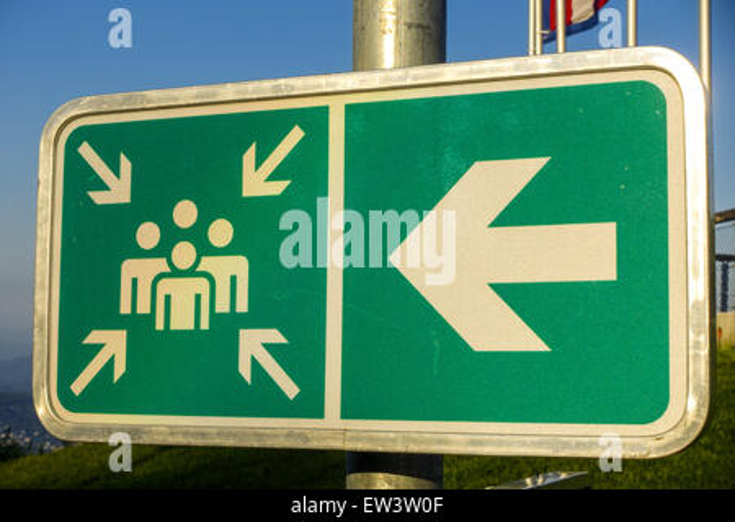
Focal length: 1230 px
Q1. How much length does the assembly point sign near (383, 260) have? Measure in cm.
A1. about 54.0 centimeters

